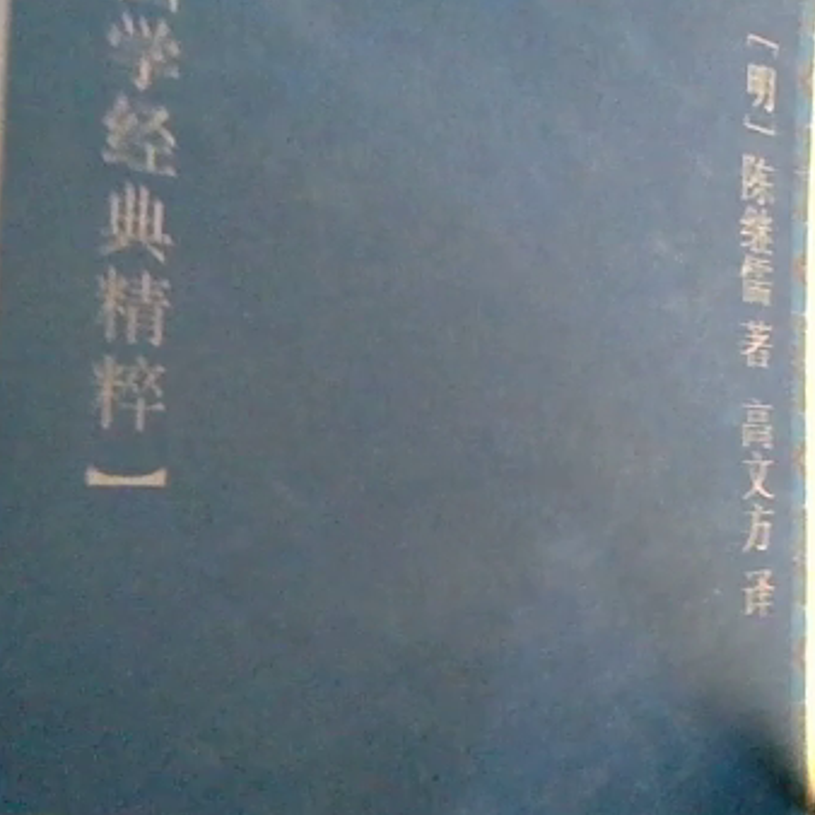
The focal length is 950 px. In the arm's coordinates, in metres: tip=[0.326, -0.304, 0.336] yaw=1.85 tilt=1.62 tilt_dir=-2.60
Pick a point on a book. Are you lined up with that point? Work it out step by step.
Book: at (401, 338)
Where the gripper would land if lowered vertically: (441, 770)
Error right in the picture ≈ -0.044 m
Error up in the picture ≈ -0.011 m, after correcting for the viewing angle (in raw pixels, the point is above the landing spot)
Picture right, in the arm's axes = (cos(yaw), sin(yaw)) = (cos(1.85), sin(1.85)) = (-0.276, 0.961)
Picture up, in the arm's axes = (-sin(yaw), cos(yaw)) = (-0.961, -0.276)
Move = error right × picture right + error up × picture up = -0.044 × (-0.276, 0.961) + (-0.011) × (-0.961, -0.276) = (0.023, -0.039) m
New position = tip + move = (0.326, -0.304) + (0.023, -0.039) = (0.349, -0.343) m
Length of the move = √(0.023² + (-0.039)²) = 0.045 m
Lined up (within 0.02 m)? 0.045 ≥ 0.02, so no
